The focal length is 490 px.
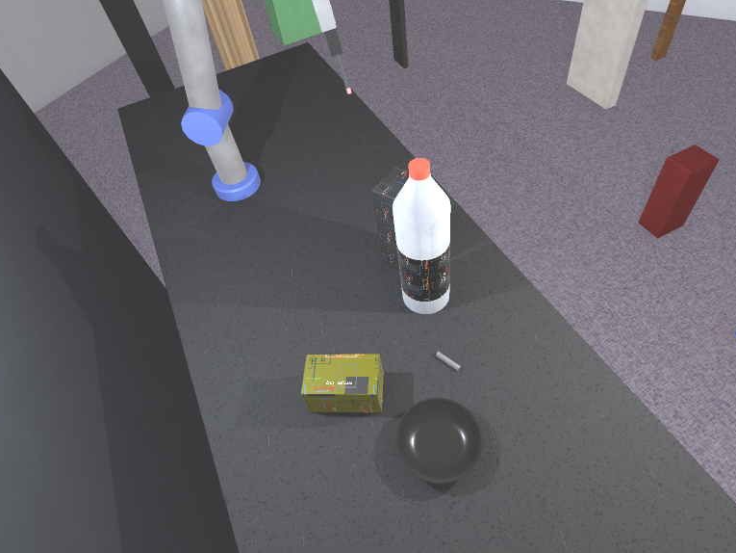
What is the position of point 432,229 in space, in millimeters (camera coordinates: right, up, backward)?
(96, 69, -720)

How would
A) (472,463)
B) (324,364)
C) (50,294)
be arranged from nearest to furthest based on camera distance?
(472,463) → (324,364) → (50,294)

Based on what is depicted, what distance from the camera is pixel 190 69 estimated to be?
0.912m

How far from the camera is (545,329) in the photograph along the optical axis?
2.771ft

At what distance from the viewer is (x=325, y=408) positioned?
31.10 inches

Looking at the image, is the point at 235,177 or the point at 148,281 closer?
the point at 235,177

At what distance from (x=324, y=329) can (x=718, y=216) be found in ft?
6.757

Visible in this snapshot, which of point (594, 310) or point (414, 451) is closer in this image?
point (414, 451)

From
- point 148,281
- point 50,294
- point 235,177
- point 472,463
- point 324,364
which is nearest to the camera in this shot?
point 472,463

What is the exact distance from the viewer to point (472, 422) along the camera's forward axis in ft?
2.418

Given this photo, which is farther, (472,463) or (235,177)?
(235,177)

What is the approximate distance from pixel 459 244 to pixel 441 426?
15.03 inches

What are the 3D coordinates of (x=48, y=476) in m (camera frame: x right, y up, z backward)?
(-0.465, -0.291, -0.717)

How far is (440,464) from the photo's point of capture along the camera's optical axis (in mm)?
724

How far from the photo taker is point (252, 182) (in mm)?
1138

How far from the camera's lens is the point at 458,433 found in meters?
0.749

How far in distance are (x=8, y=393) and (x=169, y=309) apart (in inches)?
50.14

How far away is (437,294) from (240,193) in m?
0.551

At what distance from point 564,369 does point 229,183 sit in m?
0.815

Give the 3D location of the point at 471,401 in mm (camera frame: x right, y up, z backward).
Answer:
(167, -200, -782)

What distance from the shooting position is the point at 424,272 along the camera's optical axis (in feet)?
2.611

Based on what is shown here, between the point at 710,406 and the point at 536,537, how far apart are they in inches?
53.25

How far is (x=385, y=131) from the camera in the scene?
1248 millimetres
